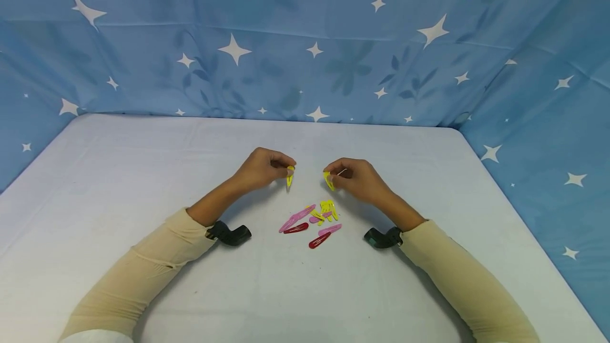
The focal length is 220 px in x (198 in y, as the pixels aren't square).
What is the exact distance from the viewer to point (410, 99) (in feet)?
1.85

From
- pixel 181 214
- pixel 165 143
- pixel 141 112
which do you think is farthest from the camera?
pixel 141 112

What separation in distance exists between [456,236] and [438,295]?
0.12 m

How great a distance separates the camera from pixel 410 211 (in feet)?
1.17

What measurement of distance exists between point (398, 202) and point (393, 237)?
0.222ft

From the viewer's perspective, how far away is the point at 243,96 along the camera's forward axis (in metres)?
0.54

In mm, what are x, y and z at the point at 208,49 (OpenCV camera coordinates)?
(-186, -271, 448)

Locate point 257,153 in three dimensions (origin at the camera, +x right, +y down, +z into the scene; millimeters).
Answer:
(-77, -34, 391)

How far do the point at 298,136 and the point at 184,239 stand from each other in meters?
0.38

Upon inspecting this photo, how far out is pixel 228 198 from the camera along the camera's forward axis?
0.35 meters

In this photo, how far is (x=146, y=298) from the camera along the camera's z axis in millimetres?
294

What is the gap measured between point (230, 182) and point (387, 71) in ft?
1.37

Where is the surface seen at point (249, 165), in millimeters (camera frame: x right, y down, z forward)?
(-88, -11, 380)

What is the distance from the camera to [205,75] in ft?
1.63

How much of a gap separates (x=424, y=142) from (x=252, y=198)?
0.47m

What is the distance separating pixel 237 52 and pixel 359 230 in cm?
45.4

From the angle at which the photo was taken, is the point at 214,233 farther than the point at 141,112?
No

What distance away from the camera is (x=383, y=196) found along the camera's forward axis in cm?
36.2

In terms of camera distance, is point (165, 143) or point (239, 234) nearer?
point (239, 234)

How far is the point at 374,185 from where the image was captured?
373 mm

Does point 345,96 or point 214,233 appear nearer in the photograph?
point 214,233

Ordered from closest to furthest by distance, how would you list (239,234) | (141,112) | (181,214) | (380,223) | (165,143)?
(181,214), (239,234), (380,223), (165,143), (141,112)

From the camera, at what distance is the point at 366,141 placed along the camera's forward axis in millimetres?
583
